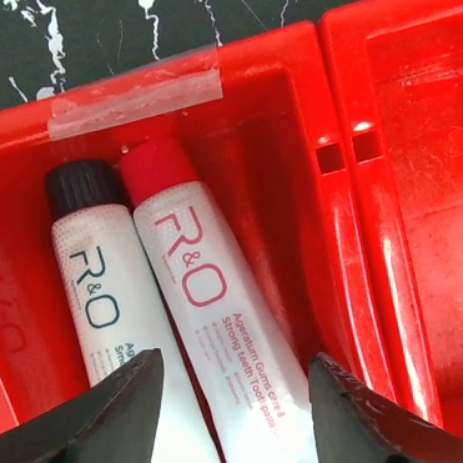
Q1. Tell me the width of the red cap in the real world. In centimetres, please.
A1. about 2.5 cm

Q2. What depth does the camera see the red cap at? In centimetres, please.
A2. about 17.6 cm

